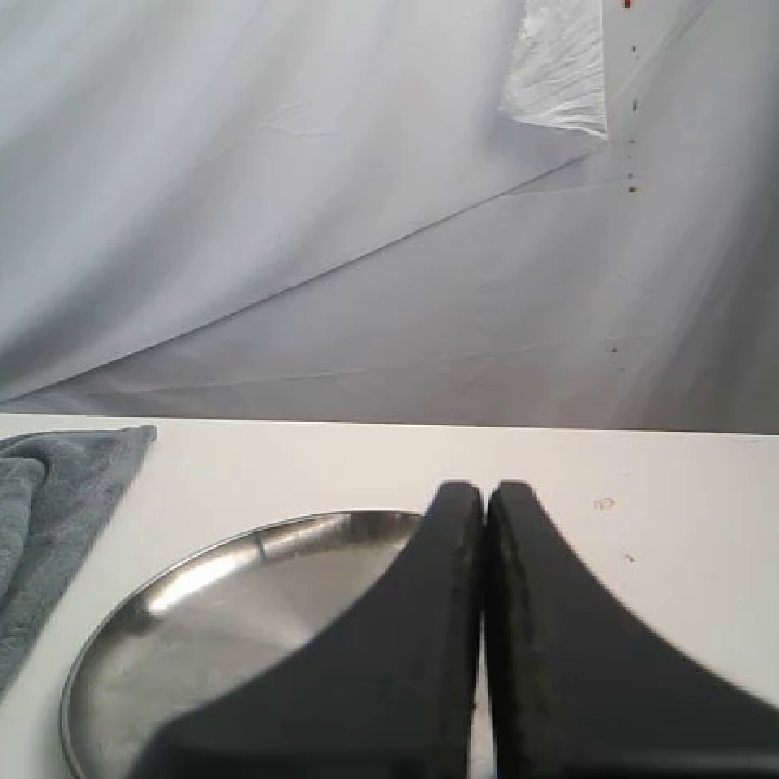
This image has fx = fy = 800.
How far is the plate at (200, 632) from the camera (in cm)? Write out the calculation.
Real size ≈ 22.1 cm
Edge pixels: (60, 736), (362, 511)
Apparent size = sqrt((362 - 60)^2 + (736 - 511)^2) = 377 px
Distance = focal length * real size / apparent size = 800 * 22.1 / 377 = 46.9 cm
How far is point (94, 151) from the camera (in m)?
1.15
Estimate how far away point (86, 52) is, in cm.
110.1
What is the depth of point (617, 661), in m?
0.07
